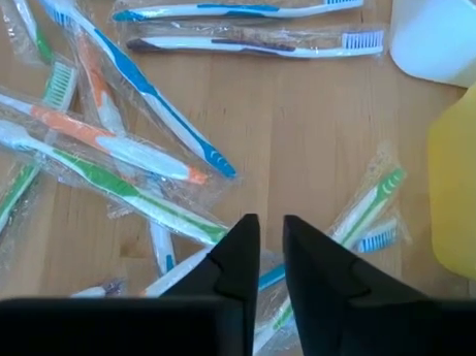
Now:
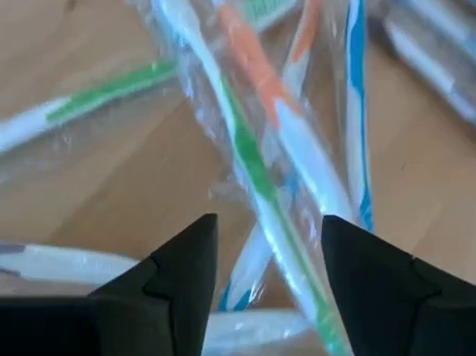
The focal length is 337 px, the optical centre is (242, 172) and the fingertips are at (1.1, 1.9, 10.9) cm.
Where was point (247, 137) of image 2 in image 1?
[94, 171]
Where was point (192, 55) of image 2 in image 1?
[38, 150]
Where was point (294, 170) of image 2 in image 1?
[148, 171]
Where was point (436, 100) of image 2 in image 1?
[216, 53]
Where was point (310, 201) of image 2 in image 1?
[169, 181]
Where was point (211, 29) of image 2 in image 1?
[36, 129]
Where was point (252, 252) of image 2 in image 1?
[157, 233]
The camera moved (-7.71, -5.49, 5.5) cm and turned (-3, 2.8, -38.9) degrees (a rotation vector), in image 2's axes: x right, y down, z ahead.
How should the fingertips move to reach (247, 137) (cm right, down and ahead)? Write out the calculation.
In image 1: (94, 171)
Lens distortion: small
With the camera's turn undone = (94, 171) rotated by (3, -2.8, 38.9) degrees = (114, 53)
Shift in x = 114 − 247 = -133 px
Pixels from centre = 114 − 242 = -128 px
Depth = (focal length × move right − pixels from centre × move ahead) ÷ shift = (337 × (-7.71) − (-128) × 5.5) ÷ (-133) = (-2598.27 − (-704)) ÷ (-133) = -1894.27 ÷ (-133) = 14.2 cm
Right of the camera = (x − centre x) × depth ÷ focal length = (247 − 242) × 14.2 ÷ 337 = 0.2 cm
Down from the camera = (y − centre y) × depth ÷ focal length = (137 − 172) × 14.2 ÷ 337 = -1.5 cm
From the fingertips = (right, down, depth) − fingertips = (0.2, -1.5, 14.2) − (1.1, 1.9, 10.9) = (-0.9, -3.4, 3.3) cm
Between the fingers? no
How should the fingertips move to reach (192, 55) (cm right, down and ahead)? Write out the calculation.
In image 1: (38, 150)
Lens distortion: small
With the camera's turn undone = (38, 150) rotated by (3, -2.8, 38.9) degrees = (81, -2)
Shift in x = 81 − 192 = -111 px
Pixels from centre = 81 − 242 = -161 px
Depth = (focal length × move right − pixels from centre × move ahead) ÷ shift = (337 × (-7.71) − (-161) × 5.5) ÷ (-111) = (-2598.27 − (-885.5)) ÷ (-111) = -1712.77 ÷ (-111) = 15.4 cm
Right of the camera = (x − centre x) × depth ÷ focal length = (192 − 242) × 15.4 ÷ 337 = -2.3 cm
Down from the camera = (y − centre y) × depth ÷ focal length = (55 − 172) × 15.4 ÷ 337 = -5.3 cm
From the fingertips = (right, down, depth) − fingertips = (-2.3, -5.3, 15.4) − (1.1, 1.9, 10.9) = (-3.4, -7.2, 4.5) cm
Between the fingers? no
